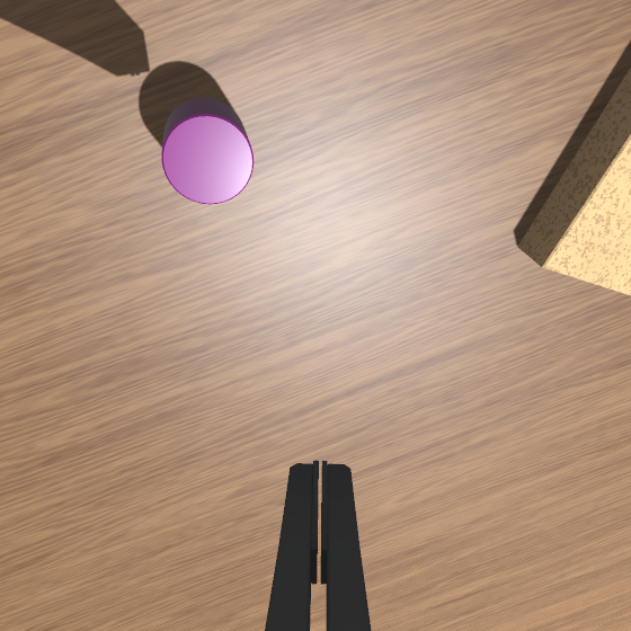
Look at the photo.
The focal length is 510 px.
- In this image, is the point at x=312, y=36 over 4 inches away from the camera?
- yes
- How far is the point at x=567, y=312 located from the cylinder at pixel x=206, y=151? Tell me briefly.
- Somewhere around 8.7 inches.
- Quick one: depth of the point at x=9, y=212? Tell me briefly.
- That's 7.7 inches.
